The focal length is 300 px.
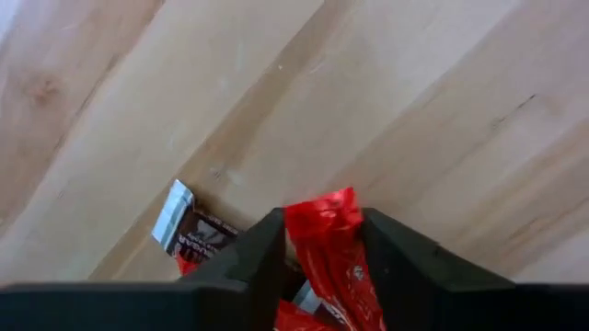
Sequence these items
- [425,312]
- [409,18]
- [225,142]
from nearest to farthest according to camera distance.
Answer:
1. [425,312]
2. [409,18]
3. [225,142]

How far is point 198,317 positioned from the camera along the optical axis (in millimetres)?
36

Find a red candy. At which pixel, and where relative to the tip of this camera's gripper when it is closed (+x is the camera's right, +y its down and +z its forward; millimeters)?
[333, 248], offset (3, 10, -2)

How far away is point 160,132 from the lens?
12.1 centimetres

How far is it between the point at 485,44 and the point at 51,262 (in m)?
0.212

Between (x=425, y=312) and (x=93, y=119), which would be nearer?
(x=425, y=312)

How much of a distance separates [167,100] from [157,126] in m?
0.012

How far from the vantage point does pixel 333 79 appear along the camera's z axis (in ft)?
0.351

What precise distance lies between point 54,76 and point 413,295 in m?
0.152

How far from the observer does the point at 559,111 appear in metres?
0.100

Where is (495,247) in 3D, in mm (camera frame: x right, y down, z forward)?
(78, 31, 116)

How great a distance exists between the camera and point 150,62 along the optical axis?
11.4cm

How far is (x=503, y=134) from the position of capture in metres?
0.105

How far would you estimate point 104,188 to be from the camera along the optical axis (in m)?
0.132

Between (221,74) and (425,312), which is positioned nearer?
(425,312)

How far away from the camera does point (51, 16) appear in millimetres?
114

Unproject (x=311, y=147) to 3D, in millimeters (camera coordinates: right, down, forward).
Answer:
(6, -8, 115)

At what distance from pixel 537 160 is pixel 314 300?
0.320 ft
